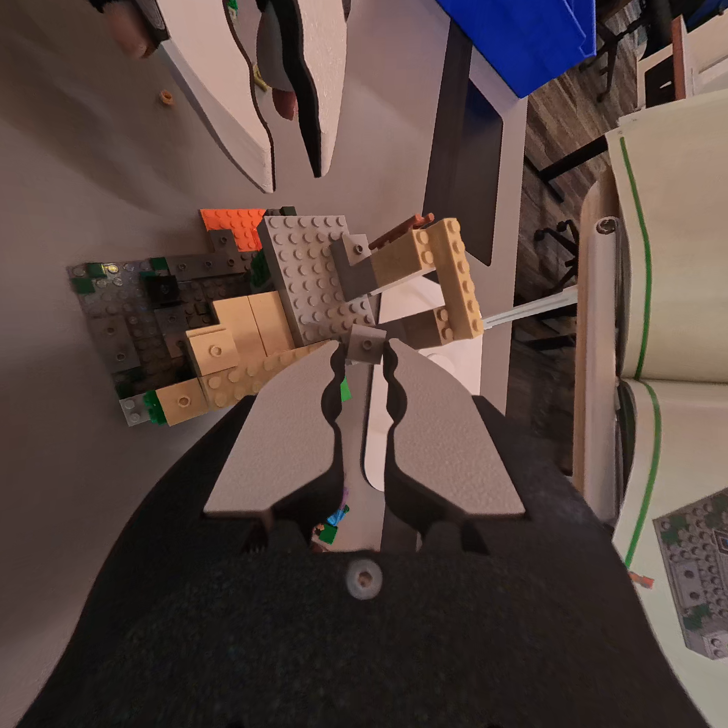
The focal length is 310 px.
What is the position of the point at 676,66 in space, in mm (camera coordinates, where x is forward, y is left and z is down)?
(1309, -1338, -1273)

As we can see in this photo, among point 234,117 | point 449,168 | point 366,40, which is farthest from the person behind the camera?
point 449,168

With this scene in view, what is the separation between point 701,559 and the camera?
13.5 cm

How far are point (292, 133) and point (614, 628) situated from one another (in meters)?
0.341

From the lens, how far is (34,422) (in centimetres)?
16.4

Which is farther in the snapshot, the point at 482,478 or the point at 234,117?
the point at 234,117

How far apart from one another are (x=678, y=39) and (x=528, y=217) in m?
0.853

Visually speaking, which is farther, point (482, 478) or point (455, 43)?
point (455, 43)

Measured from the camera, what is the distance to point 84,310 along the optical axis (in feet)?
0.577

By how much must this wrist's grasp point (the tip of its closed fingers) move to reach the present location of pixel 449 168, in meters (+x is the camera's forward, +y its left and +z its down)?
(0.245, -0.108, -0.240)

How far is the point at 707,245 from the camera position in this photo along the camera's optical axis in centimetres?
16.3

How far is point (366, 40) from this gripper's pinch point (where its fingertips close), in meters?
0.380

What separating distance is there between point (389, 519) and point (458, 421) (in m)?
0.250

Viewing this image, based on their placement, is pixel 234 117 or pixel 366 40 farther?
pixel 366 40

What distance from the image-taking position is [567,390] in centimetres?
209.8

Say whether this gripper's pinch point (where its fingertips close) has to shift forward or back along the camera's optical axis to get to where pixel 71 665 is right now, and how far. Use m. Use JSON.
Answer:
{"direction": "back", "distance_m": 0.100}

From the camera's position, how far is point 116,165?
19.3 cm

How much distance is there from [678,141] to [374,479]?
0.326 metres

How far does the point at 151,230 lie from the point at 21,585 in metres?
0.209

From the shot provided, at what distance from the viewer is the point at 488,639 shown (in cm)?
4.3

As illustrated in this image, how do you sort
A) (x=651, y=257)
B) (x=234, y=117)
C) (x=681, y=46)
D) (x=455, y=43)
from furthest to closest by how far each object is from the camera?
(x=681, y=46), (x=455, y=43), (x=651, y=257), (x=234, y=117)

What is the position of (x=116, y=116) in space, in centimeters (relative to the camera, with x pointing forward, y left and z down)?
(19.5, 15.8, -15.8)

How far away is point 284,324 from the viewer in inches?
6.20

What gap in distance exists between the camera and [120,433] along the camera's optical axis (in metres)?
0.184

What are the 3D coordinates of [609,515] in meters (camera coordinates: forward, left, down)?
(0.164, -0.132, 0.081)

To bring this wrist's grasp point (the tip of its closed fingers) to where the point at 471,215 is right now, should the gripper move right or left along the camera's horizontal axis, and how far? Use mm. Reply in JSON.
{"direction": "right", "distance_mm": 144}

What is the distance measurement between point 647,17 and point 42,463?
4.397 m
